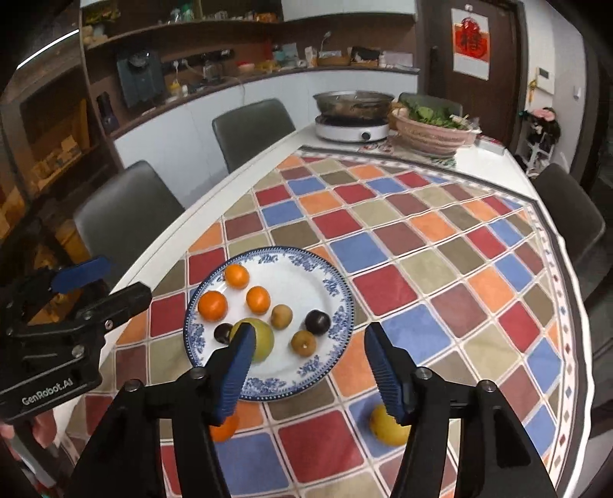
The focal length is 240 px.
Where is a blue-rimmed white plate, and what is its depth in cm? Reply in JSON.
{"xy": [299, 279], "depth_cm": 31.9}
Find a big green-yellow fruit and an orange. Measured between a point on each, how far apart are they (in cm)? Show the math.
Big green-yellow fruit: pixel (264, 336), depth ~ 23.4 cm
Orange: pixel (213, 303), depth ~ 27.1 cm
Gap in the image plane ~ 7.6 cm
Depth gap = 27.1 - 23.4 = 3.7 cm
Straight-line distance = sqrt(gap in the image plane**2 + depth gap**2) = sqrt(7.6**2 + 3.7**2) = 8.5 cm
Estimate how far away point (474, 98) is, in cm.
129.6
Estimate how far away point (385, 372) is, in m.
0.075
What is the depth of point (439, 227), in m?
0.367
